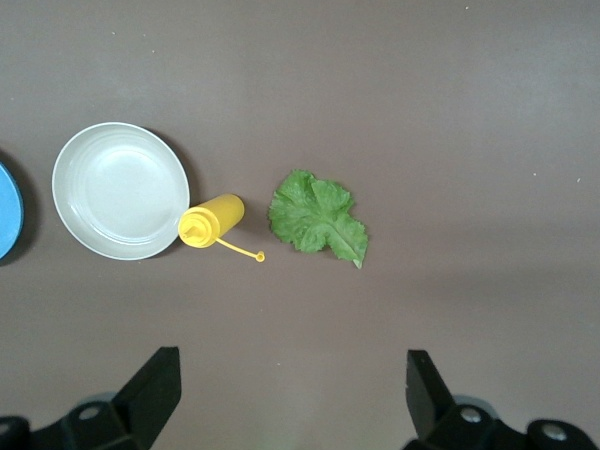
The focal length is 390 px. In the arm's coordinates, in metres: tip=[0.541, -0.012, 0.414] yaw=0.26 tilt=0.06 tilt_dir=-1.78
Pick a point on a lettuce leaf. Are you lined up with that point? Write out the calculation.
Lettuce leaf: at (310, 216)
Where the gripper would land: (319, 212)
Error right in the picture ≈ -0.013 m
Error up in the picture ≈ -0.006 m
Picture right, in the arm's axes = (cos(yaw), sin(yaw)) = (cos(0.26), sin(0.26)) = (0.966, 0.257)
Picture up, in the arm's axes = (-sin(yaw), cos(yaw)) = (-0.257, 0.966)
Move = error right × picture right + error up × picture up = -0.013 × (0.966, 0.257) + (-0.006) × (-0.257, 0.966) = (-0.011, -0.009) m
Target = tip + move = (0.541, -0.012) + (-0.011, -0.009) = (0.530, -0.021) m
Distance to move = √((-0.011)² + (-0.009)²) = 0.014 m
Lined up (within 0.02 m)? 0.014 < 0.02, so yes
